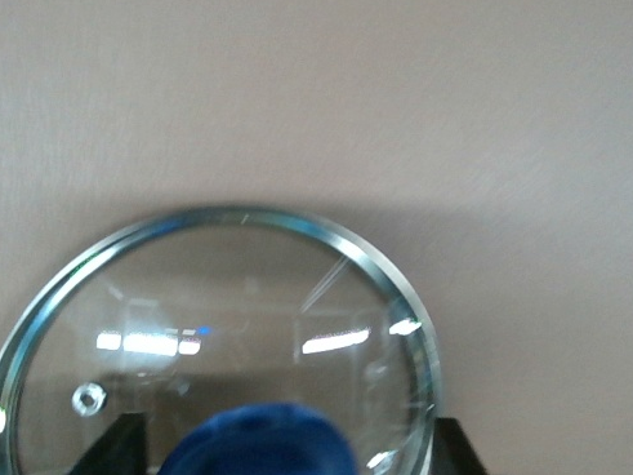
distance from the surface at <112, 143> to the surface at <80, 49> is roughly 33 millimetres
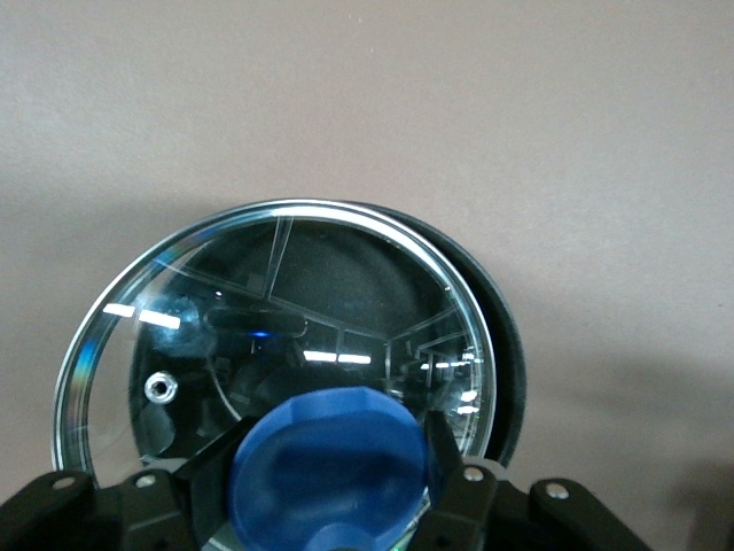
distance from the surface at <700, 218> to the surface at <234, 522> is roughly 316 millimetres
